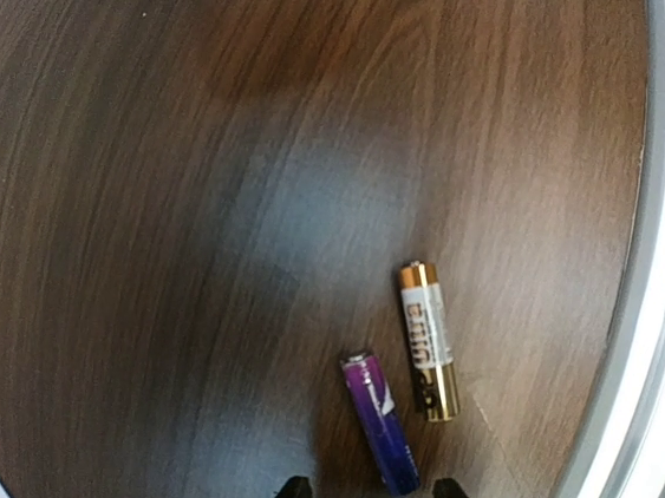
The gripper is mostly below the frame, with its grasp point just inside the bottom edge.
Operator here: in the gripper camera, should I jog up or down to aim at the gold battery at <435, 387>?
up
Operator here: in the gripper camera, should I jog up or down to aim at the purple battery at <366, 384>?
up
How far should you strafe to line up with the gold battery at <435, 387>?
right by 0.016 metres
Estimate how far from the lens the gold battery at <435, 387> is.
0.102 metres
